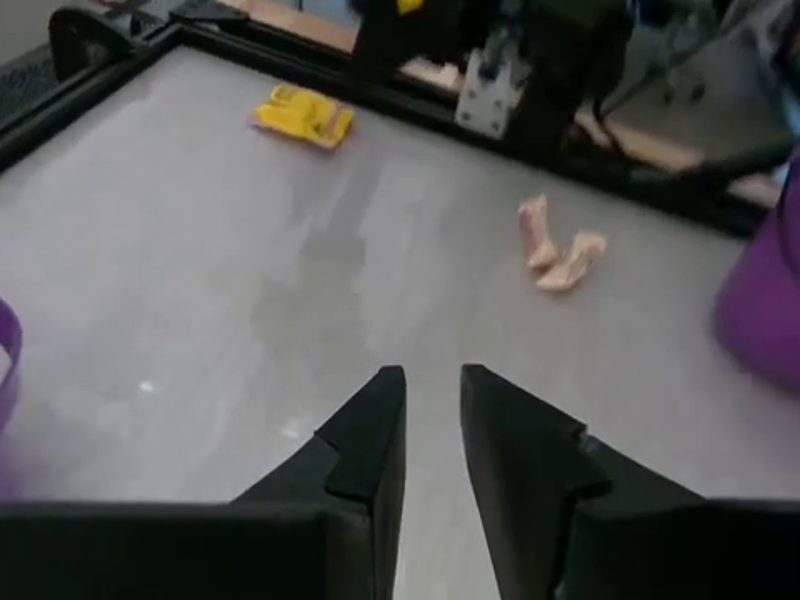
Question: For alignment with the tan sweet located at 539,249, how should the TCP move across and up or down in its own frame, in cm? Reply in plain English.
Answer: In the end effector's frame, pointing the fingers straight at the tan sweet located at 539,249 calls for a shift of 11.1 cm to the right and 4.8 cm down.

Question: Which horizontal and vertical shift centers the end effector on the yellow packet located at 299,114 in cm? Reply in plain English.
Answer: The gripper is lined up with the yellow packet located at 299,114 once it moves 8.5 cm to the left and 5.1 cm up.

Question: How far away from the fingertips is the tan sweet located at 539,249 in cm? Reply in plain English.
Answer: Straight-line range from the fingertips to the tan sweet located at 539,249: 33.9 cm.

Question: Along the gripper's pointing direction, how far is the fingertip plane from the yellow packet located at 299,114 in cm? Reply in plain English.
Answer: Along the tool axis, the yellow packet located at 299,114 sits beyond the tool tip by 40.3 cm.

